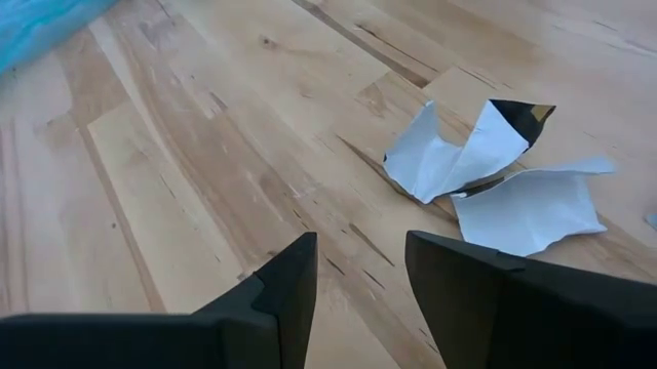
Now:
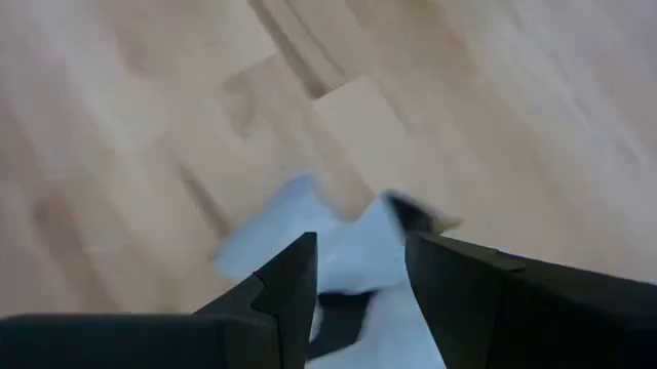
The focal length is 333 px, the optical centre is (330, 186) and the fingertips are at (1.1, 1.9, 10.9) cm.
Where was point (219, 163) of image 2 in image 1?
[367, 134]
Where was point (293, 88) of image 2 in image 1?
[406, 85]
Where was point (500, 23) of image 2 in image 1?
[540, 16]
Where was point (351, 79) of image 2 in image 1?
[444, 71]
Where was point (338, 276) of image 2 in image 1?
[473, 172]
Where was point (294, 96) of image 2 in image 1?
[408, 89]
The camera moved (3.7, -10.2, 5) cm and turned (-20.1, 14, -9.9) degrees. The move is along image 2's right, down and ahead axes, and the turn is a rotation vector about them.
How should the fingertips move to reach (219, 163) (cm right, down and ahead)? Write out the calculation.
Match in image 1: (367, 134)
Lens distortion: small
Without the rotation = (367, 134) rotated by (20.1, -14, 9.9) degrees = (305, 3)
Disparity in y = 3 - 163 = -160 px
Pixels from centre = 3 - 186 = -183 px
Depth = (focal length * move down - pixels from centre * move ahead) / disparity = (333 * (-10.2) - (-183) * 5) / (-160) = (-3396.6 - (-915)) / (-160) = -2481.6 / (-160) = 15.5 cm
Right of the camera = (x - centre x) * depth / focal length = (219 - 330) * 15.5 / 333 = -5.2 cm
Down from the camera = (y - centre y) * depth / focal length = (163 - 186) * 15.5 / 333 = -1.1 cm
From the fingertips = (right, down, depth) - fingertips = (-5.2, -1.1, 15.5) - (1.1, 1.9, 10.9) = (-6.3, -3.0, 4.6) cm
Would the fingertips close on that exact spot? no
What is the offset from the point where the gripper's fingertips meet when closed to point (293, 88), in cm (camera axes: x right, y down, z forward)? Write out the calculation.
Match in image 1: (406, 85)
Lens distortion: small
Without the rotation = (406, 85) rotated by (20.1, -14, 9.9) degrees = (359, -47)
Disparity in y = -47 - 88 = -135 px
Pixels from centre = -47 - 186 = -233 px
Depth = (focal length * move down - pixels from centre * move ahead) / disparity = (333 * (-10.2) - (-233) * 5) / (-135) = (-3396.6 - (-1165)) / (-135) = -2231.6 / (-135) = 16.5 cm
Right of the camera = (x - centre x) * depth / focal length = (293 - 330) * 16.5 / 333 = -1.8 cm
Down from the camera = (y - centre y) * depth / focal length = (88 - 186) * 16.5 / 333 = -4.9 cm
From the fingertips = (right, down, depth) - fingertips = (-1.8, -4.9, 16.5) - (1.1, 1.9, 10.9) = (-2.9, -6.8, 5.6) cm
Would the fingertips close on that exact spot? no
